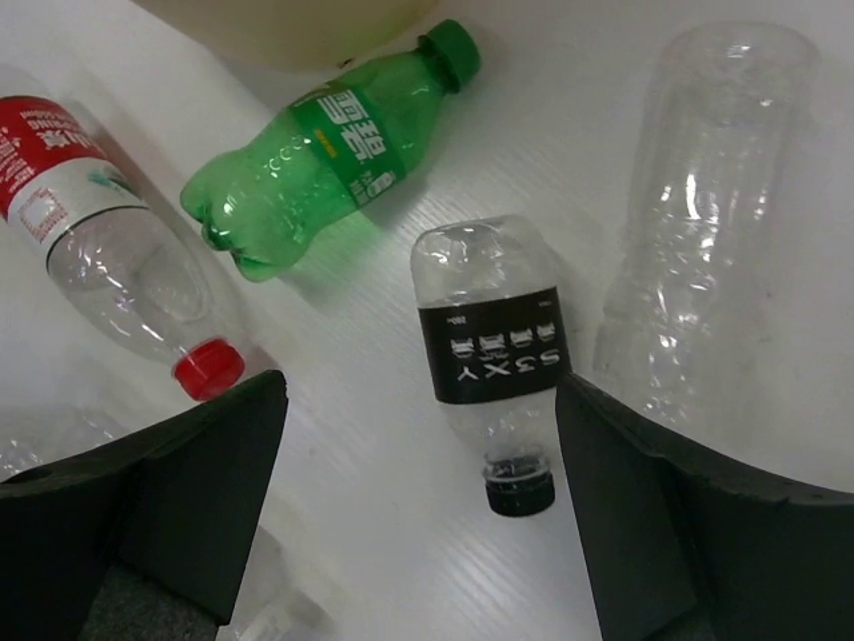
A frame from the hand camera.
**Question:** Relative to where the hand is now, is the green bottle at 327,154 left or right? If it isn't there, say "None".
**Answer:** left

